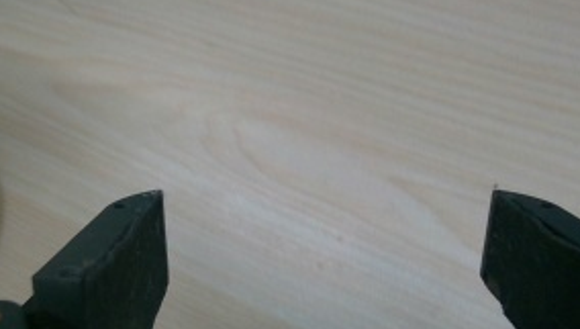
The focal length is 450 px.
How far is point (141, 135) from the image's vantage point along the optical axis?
0.19 m

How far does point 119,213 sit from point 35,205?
10.6cm

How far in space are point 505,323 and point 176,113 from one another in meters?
0.15

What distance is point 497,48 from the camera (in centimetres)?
22.7

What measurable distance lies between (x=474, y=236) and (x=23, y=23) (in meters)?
0.24

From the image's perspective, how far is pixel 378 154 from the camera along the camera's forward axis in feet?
0.60

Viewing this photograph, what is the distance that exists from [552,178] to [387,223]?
0.236 ft

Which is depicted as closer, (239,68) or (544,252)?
(544,252)

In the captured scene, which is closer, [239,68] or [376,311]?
[376,311]

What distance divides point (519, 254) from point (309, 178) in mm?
98

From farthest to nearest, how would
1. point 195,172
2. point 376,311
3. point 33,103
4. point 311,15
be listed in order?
point 311,15, point 33,103, point 195,172, point 376,311

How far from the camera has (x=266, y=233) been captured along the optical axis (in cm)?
16.0

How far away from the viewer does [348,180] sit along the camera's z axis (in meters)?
0.17

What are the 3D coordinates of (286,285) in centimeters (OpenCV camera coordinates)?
(-0.1, 4.1, 14.8)

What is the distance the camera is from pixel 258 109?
19.8 cm

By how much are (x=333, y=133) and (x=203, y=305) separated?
89 mm

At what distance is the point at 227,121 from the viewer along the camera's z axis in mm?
194

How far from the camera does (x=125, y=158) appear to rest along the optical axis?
0.18 m

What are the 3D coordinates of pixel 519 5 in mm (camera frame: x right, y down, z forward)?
(128, -88, 251)

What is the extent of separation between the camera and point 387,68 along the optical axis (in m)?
0.22

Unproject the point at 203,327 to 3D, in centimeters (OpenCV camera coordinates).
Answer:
(-2.8, 5.2, 13.9)

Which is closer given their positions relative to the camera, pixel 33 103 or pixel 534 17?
pixel 33 103

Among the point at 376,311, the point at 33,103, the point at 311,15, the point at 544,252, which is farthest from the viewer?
the point at 311,15
